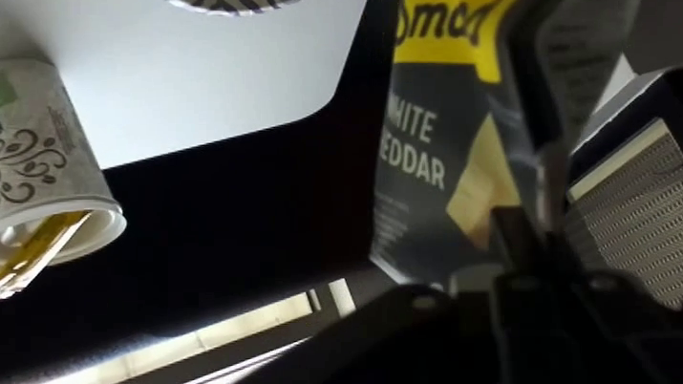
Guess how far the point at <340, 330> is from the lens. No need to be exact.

About 11 cm

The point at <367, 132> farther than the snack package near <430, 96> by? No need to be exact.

About 102 cm

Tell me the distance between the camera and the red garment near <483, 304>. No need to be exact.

I don't see the red garment anywhere in the frame.

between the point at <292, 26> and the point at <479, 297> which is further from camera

The point at <292, 26>

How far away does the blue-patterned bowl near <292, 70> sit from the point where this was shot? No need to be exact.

I can't tell, because I don't see any blue-patterned bowl.

